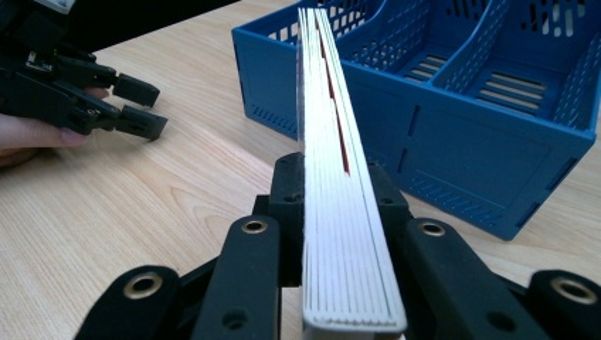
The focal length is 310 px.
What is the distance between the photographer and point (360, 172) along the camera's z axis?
0.277ft

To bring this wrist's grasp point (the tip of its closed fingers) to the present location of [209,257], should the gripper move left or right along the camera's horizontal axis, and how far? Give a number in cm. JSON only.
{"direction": "left", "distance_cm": 7.0}

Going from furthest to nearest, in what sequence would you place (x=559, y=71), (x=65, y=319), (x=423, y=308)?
(x=559, y=71) → (x=65, y=319) → (x=423, y=308)

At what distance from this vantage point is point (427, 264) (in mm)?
63

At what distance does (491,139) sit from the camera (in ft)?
0.57

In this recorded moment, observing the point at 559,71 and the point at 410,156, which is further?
the point at 559,71

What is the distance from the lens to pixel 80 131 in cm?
24.0

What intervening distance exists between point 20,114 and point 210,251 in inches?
7.12

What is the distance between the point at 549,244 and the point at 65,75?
0.40 metres

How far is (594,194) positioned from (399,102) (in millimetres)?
179

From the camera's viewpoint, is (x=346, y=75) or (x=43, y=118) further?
(x=43, y=118)

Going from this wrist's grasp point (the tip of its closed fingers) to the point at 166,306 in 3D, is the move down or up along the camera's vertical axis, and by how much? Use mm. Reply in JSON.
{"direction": "down", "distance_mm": 18}

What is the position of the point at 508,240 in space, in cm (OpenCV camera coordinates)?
(14.1, 4.8, 20.7)

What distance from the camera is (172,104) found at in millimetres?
337

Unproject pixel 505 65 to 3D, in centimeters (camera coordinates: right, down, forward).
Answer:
(24.6, -12.4, 36.6)

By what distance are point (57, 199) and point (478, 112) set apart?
0.31 metres

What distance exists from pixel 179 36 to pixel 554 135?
1.592ft

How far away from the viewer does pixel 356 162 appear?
0.09 meters

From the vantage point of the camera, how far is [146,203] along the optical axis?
0.785 feet

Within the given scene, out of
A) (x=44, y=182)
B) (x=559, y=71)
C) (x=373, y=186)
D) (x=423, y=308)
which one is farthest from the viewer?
(x=559, y=71)

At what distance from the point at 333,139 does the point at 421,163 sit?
0.14 m

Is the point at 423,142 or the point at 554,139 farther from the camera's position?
the point at 423,142

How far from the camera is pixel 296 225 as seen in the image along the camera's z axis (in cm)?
8.3

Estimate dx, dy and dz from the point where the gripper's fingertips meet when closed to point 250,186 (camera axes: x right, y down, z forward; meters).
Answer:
(-0.049, 0.007, 0.137)

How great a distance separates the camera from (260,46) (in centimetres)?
24.6

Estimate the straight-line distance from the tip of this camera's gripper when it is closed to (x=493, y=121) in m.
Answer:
0.12

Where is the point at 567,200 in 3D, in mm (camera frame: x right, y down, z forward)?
(204, 24, 234)
